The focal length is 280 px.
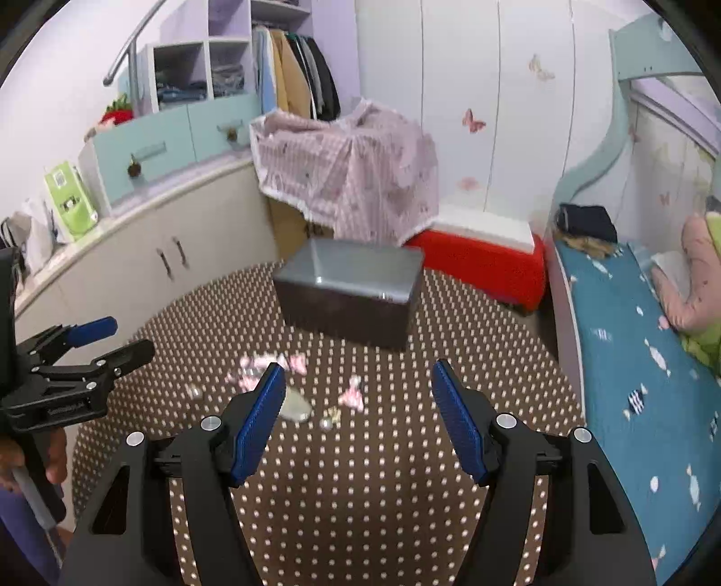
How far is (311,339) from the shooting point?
0.978ft

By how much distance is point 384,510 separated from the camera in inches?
6.27

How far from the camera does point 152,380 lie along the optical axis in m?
0.25

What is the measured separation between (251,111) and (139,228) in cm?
68.9

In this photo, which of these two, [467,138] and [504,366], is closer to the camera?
[504,366]

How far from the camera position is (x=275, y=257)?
125.1cm

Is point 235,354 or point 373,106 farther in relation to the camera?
point 373,106

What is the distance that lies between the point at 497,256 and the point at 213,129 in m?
1.32

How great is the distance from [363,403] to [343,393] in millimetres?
21

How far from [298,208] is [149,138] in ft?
2.03

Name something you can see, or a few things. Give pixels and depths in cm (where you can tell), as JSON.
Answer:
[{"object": "blue bed", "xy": [631, 361]}, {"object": "red bench", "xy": [482, 262], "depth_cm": 121.3}, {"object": "pale oval stone", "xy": [295, 408], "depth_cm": 22.6}]

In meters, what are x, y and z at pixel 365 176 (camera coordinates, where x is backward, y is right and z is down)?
(-0.849, 0.033, -0.404)

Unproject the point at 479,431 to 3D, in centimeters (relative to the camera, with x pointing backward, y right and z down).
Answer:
(-7.0, 3.7, 3.9)

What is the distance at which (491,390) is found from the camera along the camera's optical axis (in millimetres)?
231

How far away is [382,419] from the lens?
22.1cm

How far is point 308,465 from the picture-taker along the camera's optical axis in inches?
7.48

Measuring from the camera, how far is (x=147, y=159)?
63.6 cm

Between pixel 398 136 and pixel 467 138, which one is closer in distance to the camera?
pixel 398 136
